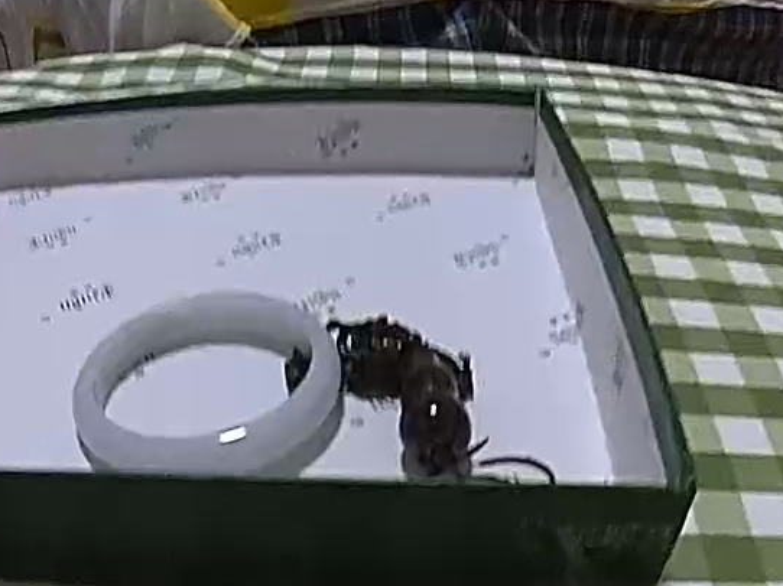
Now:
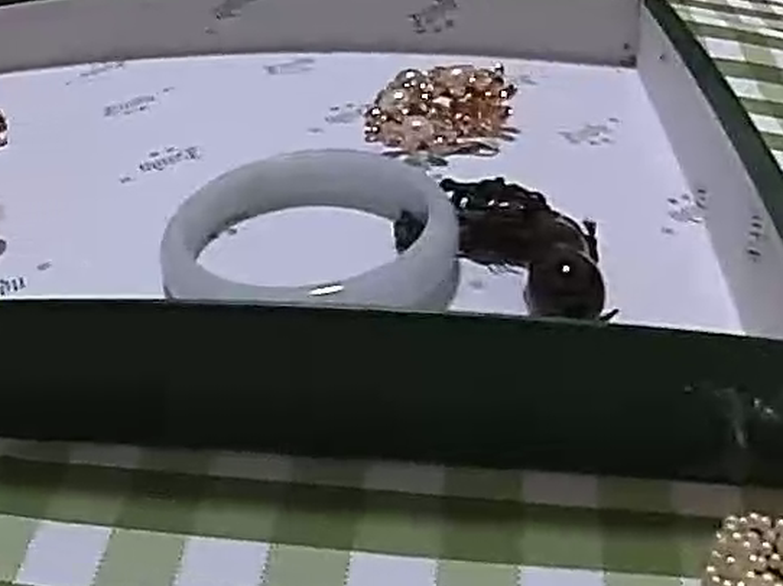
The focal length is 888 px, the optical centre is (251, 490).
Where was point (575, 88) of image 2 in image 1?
[471, 205]
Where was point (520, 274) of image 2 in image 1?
[396, 412]
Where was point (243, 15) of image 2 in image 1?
[159, 142]
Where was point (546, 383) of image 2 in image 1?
[399, 529]
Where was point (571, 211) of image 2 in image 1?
[448, 345]
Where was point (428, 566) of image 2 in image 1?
out of view
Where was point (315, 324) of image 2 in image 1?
[189, 489]
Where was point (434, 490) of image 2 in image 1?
out of view
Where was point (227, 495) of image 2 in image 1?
out of view
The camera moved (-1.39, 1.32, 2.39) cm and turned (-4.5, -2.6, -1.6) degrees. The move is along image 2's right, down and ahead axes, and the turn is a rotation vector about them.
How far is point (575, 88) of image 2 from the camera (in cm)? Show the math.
Match in image 1: (471, 205)
Lens distortion: too large to triangulate
Depth ≈ 26.0 cm
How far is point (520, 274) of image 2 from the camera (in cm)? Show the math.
Match in image 1: (396, 412)
Lens distortion: too large to triangulate
Depth ≈ 19.3 cm
